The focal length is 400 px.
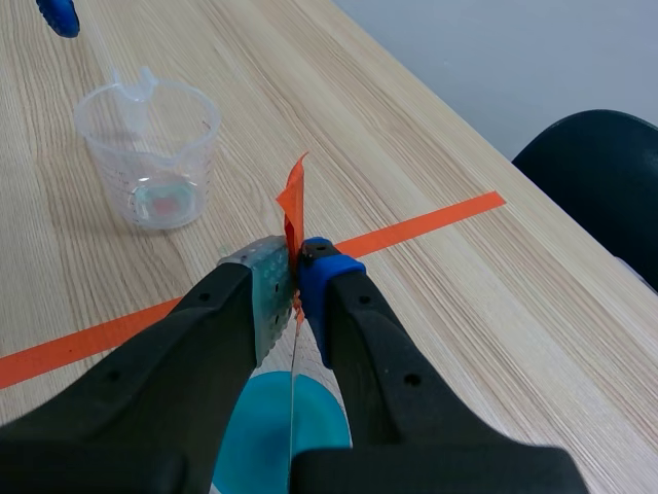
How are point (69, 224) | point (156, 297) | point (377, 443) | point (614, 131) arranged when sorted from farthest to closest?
1. point (614, 131)
2. point (69, 224)
3. point (156, 297)
4. point (377, 443)

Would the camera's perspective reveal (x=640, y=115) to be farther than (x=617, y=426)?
Yes

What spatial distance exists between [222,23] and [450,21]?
1.599 ft

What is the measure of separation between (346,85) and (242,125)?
168 millimetres

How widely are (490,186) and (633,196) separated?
166 millimetres

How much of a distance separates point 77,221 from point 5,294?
2.84 inches

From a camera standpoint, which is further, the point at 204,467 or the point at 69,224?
the point at 69,224

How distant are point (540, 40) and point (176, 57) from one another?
72.1 centimetres

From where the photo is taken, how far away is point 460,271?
363mm

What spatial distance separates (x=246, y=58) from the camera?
1.688 feet

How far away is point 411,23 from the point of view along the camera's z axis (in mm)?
821

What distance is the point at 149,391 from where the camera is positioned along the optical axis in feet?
0.207

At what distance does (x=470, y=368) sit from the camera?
0.304m

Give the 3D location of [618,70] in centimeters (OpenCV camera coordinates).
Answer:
(59.3, -36.5, 83.1)

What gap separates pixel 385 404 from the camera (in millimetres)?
61

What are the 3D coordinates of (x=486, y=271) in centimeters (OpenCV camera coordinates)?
(14.0, 2.4, 37.1)

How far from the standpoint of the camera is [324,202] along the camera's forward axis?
0.382 metres

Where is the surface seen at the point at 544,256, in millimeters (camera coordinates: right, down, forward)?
(209, 12, 400)

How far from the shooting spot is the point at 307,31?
1.955 ft

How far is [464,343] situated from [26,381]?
29.6cm

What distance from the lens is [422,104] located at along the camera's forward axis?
0.532m

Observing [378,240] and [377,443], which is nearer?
[377,443]

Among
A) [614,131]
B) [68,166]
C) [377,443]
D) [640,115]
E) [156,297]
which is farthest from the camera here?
[640,115]
